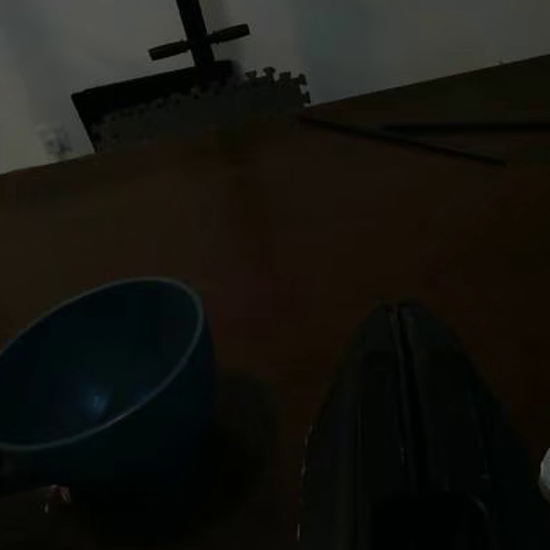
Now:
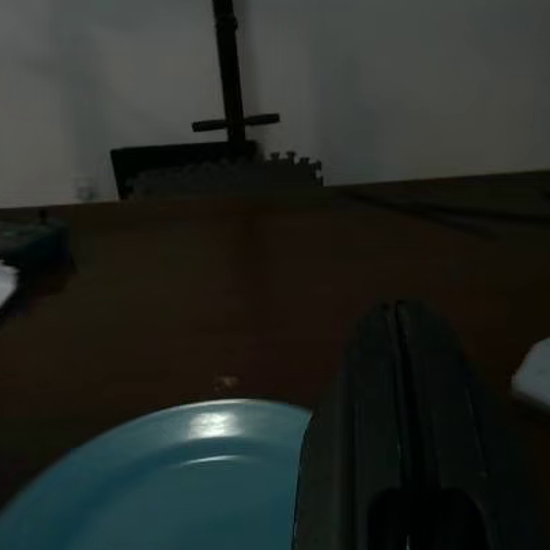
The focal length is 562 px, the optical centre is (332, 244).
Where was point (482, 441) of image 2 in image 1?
on the gripper
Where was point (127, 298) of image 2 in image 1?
out of view
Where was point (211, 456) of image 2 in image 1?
out of view
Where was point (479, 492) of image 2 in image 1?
on the gripper
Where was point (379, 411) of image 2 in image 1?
on the gripper
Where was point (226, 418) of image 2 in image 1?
out of view
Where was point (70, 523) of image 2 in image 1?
out of view
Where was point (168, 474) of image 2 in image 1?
out of view
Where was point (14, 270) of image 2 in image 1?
out of view
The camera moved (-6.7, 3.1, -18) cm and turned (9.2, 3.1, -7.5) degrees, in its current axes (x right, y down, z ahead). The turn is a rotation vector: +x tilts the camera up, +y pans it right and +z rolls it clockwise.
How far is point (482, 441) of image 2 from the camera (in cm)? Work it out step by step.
In image 1: it moves with the camera, so can't triangulate
Estimated depth ~ 7.5 cm
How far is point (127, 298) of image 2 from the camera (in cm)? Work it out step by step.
In image 1: out of view, so can't triangulate
Estimated depth ~ 50.6 cm
